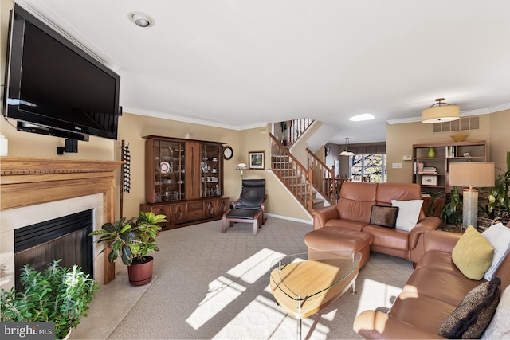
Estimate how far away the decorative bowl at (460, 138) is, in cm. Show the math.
Opposite edges: (450, 136), (468, 134)
Actual size ~ 37.1 cm
Size in pixels = sqrt((468 - 450)**2 + (136 - 134)**2) = 18 px
Focal length ~ 230 px
Depth = focal length * actual size / size in pixels = 230 * 37.1 / 18 = 474.1 cm
